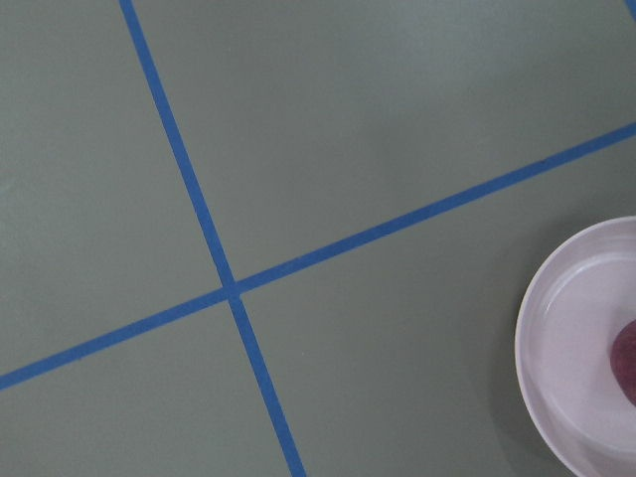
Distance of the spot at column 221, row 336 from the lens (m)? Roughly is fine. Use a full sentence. In camera coordinates, the spot at column 221, row 336 has a depth of 0.36 m.
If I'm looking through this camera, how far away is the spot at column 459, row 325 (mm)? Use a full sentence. Relative to the camera, the spot at column 459, row 325 sits at a depth of 357 mm.
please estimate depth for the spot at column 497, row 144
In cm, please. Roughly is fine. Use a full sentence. In camera coordinates, the spot at column 497, row 144 has a depth of 38 cm.
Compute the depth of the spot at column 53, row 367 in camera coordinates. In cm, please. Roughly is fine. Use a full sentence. Seen from the camera, the spot at column 53, row 367 lies at a depth of 35 cm.
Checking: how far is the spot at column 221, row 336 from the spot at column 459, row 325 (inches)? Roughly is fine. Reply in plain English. Straight-line distance, the spot at column 221, row 336 to the spot at column 459, row 325: 7 in.
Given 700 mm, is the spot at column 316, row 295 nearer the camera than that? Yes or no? Yes.
